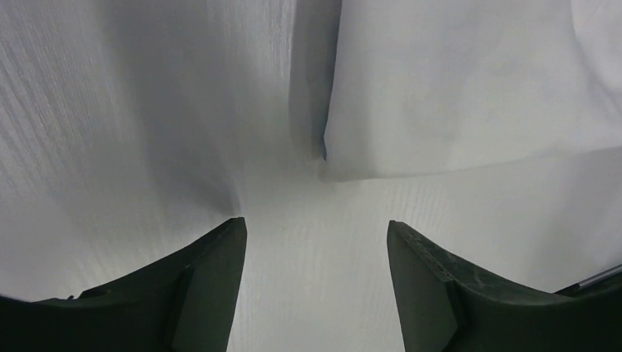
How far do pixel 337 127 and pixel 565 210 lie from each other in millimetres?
231

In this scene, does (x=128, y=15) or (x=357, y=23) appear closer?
(x=128, y=15)

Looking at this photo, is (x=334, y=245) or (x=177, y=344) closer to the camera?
(x=177, y=344)

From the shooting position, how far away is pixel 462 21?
0.445 ft

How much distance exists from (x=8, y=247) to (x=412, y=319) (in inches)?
5.43

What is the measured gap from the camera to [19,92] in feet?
0.34

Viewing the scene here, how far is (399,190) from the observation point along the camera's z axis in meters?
0.18

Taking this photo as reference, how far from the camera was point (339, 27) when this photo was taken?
12.6 cm

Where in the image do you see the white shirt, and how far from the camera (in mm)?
(484, 75), 148 mm

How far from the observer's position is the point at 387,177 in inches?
6.65

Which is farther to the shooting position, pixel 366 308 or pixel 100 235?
pixel 366 308

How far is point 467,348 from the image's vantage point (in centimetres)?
6.8

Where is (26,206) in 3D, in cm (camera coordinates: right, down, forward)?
(-9.4, 1.0, 12.0)

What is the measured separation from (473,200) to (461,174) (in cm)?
2.9

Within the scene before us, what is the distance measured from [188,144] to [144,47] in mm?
35

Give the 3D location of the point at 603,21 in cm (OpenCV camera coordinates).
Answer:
(13.7, -7.3, 16.4)

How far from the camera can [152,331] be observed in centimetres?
6.8

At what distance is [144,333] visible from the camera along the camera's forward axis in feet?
0.21
